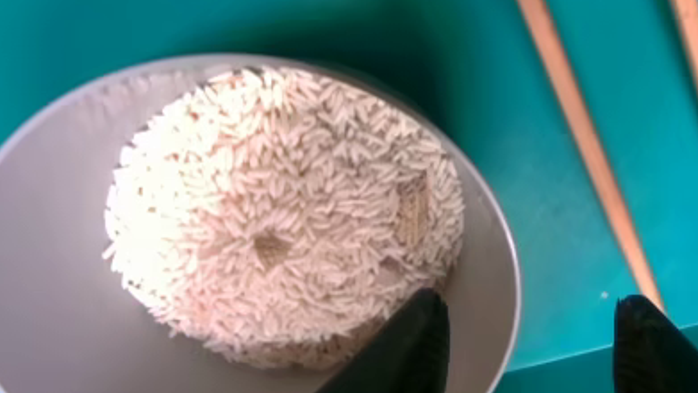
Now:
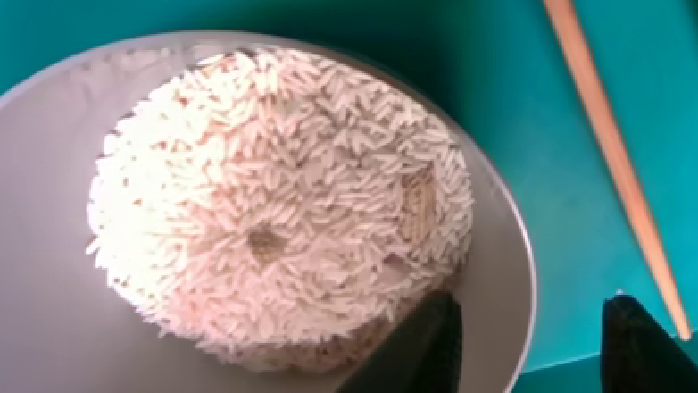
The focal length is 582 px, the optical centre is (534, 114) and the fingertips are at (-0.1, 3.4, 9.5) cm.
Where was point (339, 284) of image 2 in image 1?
[339, 285]
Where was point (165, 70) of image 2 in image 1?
[177, 88]
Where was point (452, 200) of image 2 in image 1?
[444, 207]
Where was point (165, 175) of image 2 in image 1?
[177, 185]
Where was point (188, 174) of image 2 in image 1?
[198, 183]
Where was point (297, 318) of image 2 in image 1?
[299, 318]
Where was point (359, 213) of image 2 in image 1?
[357, 219]
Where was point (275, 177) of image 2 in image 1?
[280, 186]
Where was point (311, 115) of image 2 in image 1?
[313, 128]
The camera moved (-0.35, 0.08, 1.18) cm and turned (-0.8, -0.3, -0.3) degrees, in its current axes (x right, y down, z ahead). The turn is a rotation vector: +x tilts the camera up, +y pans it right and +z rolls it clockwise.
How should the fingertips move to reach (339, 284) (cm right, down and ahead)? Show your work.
In image 1: (339, 285)
Lens distortion: small
Without the rotation = (339, 285) rotated by (0.8, 0.3, 0.3) degrees = (342, 275)
Parallax in y = 275 - 284 = -9 px, too small to triangulate
Depth ≈ 15.6 cm
Right of the camera = (x - centre x) × depth / focal length = (339 - 534) × 15.6 / 582 = -5.2 cm
Down from the camera = (y - centre y) × depth / focal length = (284 - 114) × 15.6 / 582 = 4.6 cm
Offset = (right, down, depth) - fingertips = (-5.2, 4.6, 15.6) - (-0.1, 3.4, 9.5) = (-5.1, 1.2, 6.1) cm
Would closing now pinch that exact spot? no
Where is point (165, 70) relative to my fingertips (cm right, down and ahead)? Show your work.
In image 1: (177, 88)
Lens distortion: small
Without the rotation = (177, 88) rotated by (0.8, 0.3, 0.3) degrees = (181, 78)
Parallax in x = 181 - 165 = 16 px
Pixels from centre = 181 - 534 = -353 px
Depth = (focal length × move right - pixels from centre × move ahead) / parallax = (582 × (-0.35) - (-353) × 1.18) / 16 = (-203.7 - (-416.54)) / 16 = 212.84 / 16 = 13.3 cm
Right of the camera = (x - centre x) × depth / focal length = (165 - 534) × 13.3 / 582 = -8.4 cm
Down from the camera = (y - centre y) × depth / focal length = (70 - 114) × 13.3 / 582 = -1.0 cm
Offset = (right, down, depth) - fingertips = (-8.4, -1.0, 13.3) - (-0.1, 3.4, 9.5) = (-8.3, -4.4, 3.8) cm
Would closing now pinch that exact spot? no
